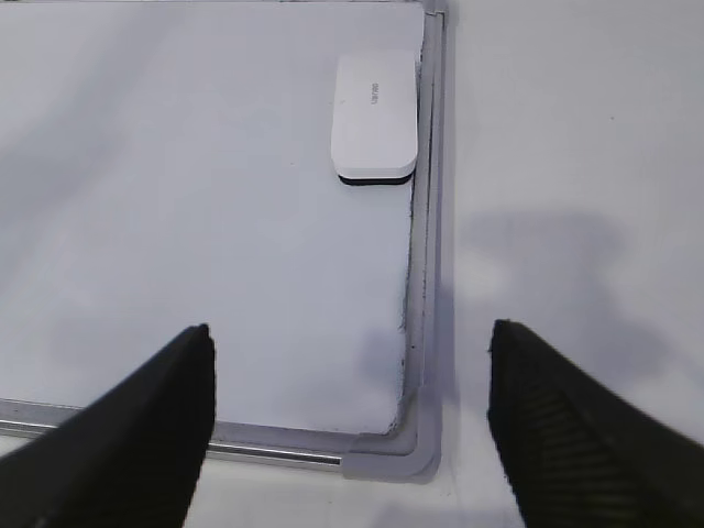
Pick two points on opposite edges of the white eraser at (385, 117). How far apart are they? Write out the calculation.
Actual size ≈ 6.2 cm
Edge pixels: (333, 117), (416, 117)
Apparent size = 416 − 333 = 83 px
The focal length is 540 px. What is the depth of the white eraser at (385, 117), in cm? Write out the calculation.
Distance = focal length × actual size / apparent size = 540 × 6.2 / 83 = 40.3 cm
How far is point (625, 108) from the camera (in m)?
0.447
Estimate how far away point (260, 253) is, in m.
0.372
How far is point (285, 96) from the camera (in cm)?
46.4
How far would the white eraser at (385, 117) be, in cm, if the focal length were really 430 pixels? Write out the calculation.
Distance = focal length × actual size / apparent size = 430 × 6.2 / 83 = 32.1 cm
